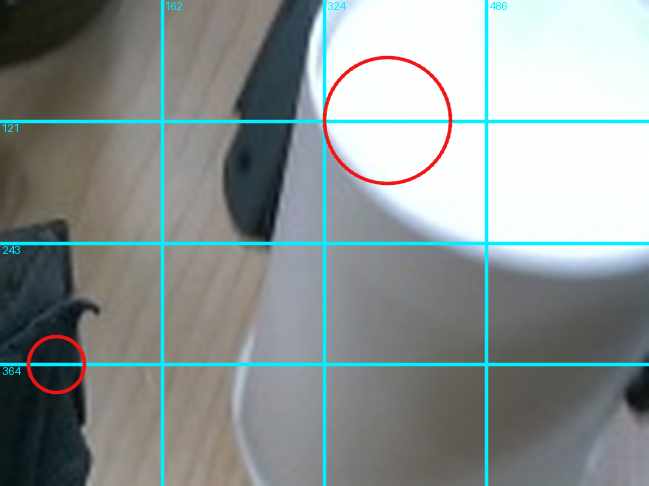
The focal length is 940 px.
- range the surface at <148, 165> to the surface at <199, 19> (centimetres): 5.8
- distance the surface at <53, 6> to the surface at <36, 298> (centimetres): 20.1
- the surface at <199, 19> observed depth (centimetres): 29.4
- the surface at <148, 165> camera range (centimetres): 26.4
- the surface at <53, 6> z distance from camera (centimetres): 27.0
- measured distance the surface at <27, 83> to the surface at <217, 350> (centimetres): 9.7
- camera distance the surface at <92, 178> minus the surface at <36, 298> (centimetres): 16.9
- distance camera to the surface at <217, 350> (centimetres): 24.1
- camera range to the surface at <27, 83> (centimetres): 27.0
